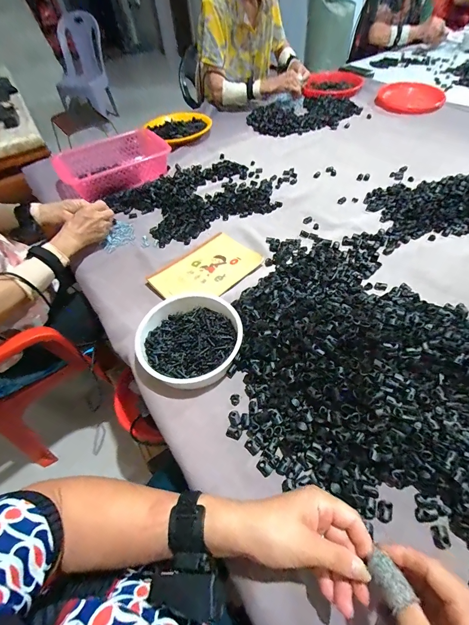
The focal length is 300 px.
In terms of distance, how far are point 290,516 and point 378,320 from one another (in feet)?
0.921

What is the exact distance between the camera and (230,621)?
0.368 meters

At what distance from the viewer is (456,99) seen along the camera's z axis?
1.114 meters

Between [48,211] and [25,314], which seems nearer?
[25,314]

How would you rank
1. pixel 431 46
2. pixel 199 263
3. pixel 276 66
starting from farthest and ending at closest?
pixel 431 46
pixel 276 66
pixel 199 263

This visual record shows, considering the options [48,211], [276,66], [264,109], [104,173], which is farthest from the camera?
[276,66]

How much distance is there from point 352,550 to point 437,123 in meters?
1.259

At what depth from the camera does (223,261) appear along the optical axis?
634mm

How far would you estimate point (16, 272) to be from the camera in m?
0.561

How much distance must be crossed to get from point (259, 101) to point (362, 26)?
1.072 m

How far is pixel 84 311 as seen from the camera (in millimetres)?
731

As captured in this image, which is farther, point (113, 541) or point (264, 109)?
point (264, 109)

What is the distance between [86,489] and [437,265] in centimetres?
68.5

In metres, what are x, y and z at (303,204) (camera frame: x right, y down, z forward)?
(0.178, -0.278, 0.758)

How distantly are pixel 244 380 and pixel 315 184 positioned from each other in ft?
2.040

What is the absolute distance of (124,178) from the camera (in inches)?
32.82

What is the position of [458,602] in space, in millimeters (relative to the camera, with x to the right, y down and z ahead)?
(164, 212, 216)

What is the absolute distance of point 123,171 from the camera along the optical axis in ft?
2.745

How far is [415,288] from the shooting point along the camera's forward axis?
544 mm

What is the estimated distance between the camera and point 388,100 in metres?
1.111

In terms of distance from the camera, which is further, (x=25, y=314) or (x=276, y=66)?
(x=276, y=66)

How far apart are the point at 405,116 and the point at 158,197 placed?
0.940 meters

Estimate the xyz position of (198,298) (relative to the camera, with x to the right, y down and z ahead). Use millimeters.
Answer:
(-64, -24, 525)
